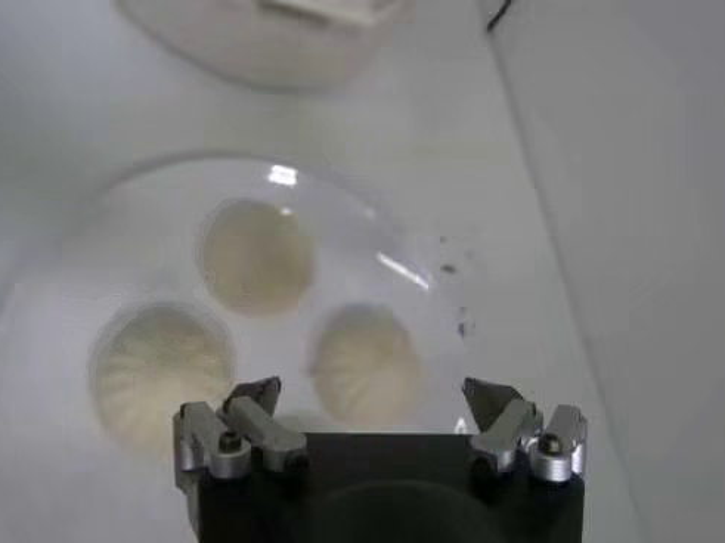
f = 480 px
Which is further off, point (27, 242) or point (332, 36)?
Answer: point (332, 36)
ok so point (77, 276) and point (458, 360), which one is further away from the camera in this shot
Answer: point (458, 360)
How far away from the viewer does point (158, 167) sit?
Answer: 345 mm
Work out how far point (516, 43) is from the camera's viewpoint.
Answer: 533 mm
